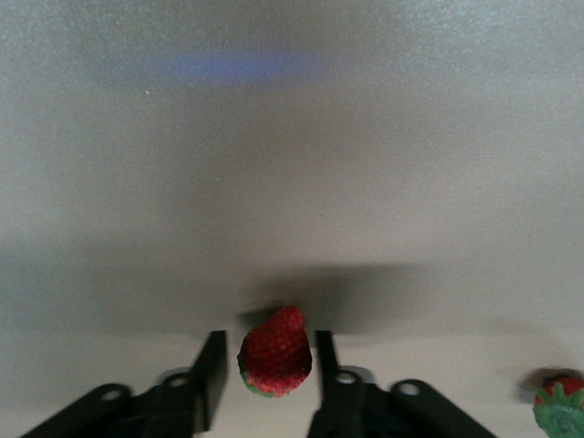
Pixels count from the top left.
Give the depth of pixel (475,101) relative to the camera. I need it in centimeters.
10.5
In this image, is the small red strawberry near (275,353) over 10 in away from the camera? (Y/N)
N
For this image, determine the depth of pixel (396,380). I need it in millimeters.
180
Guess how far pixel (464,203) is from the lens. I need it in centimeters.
12.4
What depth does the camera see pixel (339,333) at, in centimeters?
16.3
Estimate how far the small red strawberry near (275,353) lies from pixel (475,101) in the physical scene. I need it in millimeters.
114
